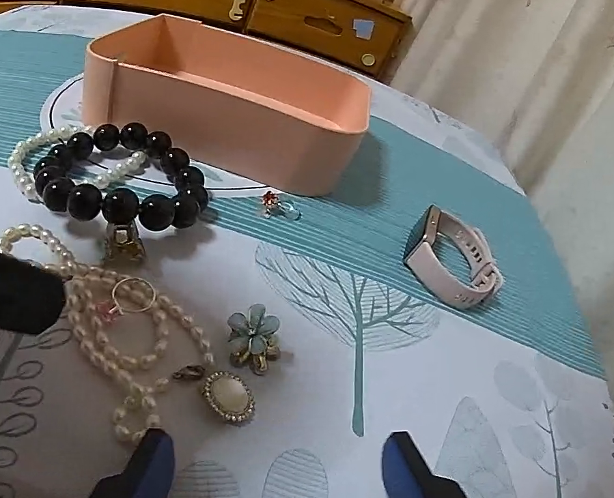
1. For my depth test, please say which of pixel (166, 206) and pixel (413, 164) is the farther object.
pixel (413, 164)
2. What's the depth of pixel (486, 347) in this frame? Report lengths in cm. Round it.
~20 cm
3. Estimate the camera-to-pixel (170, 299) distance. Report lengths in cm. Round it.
~15 cm
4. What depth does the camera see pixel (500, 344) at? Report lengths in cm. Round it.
~21 cm
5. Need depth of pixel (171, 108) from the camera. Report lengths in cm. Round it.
~23 cm
